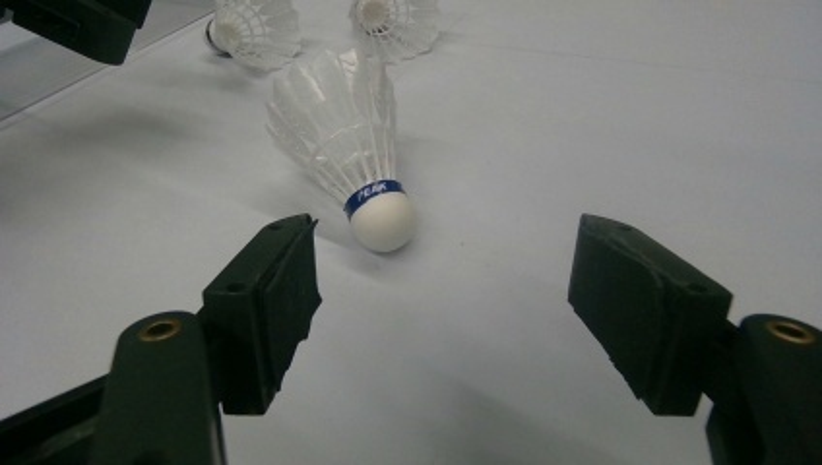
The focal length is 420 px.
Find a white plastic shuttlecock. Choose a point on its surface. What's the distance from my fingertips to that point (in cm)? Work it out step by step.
Where the fingertips would meet: at (443, 256), depth ≈ 11.2 cm
White plastic shuttlecock: at (332, 107), depth ≈ 17.0 cm
Forward = object depth - fingertip depth = 17.0 - 11.2 = 5.8 cm
Right of the fingertips ≈ -4.0 cm
Down from the fingertips ≈ -5.7 cm
Total distance = √(forward² + right² + down²) = √(5.8² + (-4.0)² + (-5.7)²) = 9.1 cm
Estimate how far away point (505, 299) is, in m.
0.152
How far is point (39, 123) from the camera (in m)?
0.291
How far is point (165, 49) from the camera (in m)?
0.359
